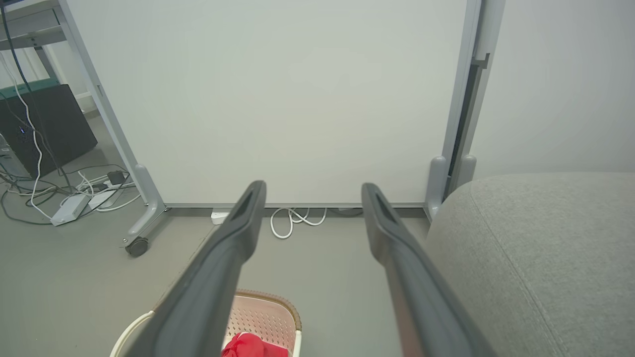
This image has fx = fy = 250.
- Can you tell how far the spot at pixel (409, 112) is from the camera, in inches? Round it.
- About 25 inches.
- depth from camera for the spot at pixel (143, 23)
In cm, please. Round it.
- About 58 centimeters.
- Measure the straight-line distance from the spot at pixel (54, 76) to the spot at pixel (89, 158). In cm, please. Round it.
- About 68 centimeters.
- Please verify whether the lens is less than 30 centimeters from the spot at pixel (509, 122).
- No.
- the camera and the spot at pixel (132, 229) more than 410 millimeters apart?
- Yes.
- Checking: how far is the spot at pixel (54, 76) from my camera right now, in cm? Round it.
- About 164 centimeters.
